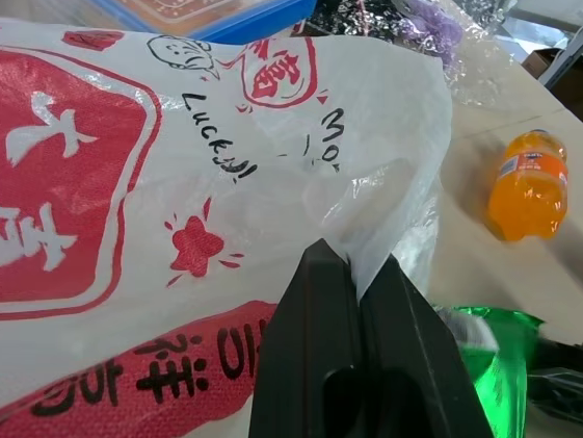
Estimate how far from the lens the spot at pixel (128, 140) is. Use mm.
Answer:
139 millimeters
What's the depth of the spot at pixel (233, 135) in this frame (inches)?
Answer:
5.8 inches
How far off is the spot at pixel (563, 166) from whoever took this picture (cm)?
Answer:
34.3 centimeters
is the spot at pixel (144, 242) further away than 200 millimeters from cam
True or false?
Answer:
false
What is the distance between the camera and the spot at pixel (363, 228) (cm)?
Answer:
8.6 centimeters
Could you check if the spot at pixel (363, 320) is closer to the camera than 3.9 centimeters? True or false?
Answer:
false
